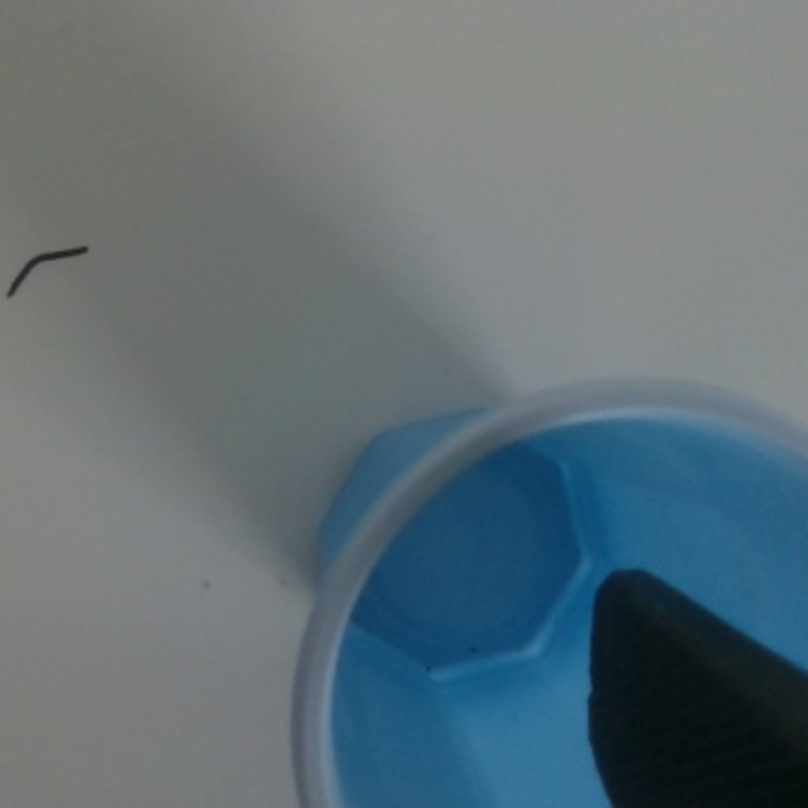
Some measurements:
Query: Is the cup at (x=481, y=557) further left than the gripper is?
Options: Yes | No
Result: No
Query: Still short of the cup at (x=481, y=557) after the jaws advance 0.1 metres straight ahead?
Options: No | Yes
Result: No
